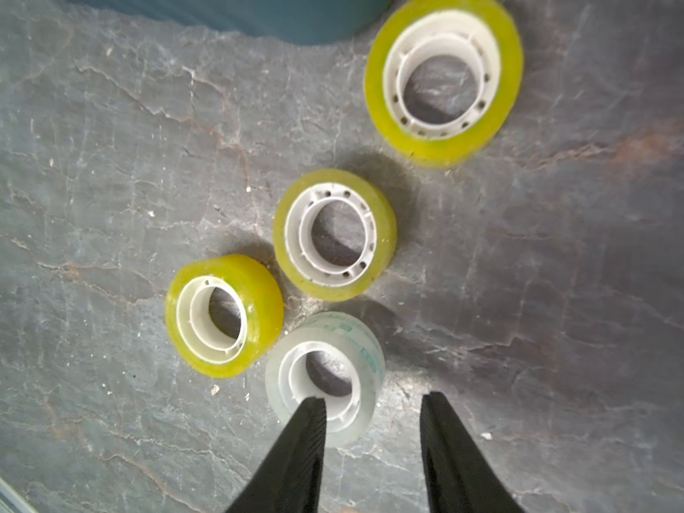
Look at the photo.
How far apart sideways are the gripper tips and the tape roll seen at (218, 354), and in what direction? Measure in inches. left 2.7 inches
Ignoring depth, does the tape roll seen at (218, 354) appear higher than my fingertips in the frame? yes
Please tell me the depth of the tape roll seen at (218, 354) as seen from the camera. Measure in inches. ~5.0 inches
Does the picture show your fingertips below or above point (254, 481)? above
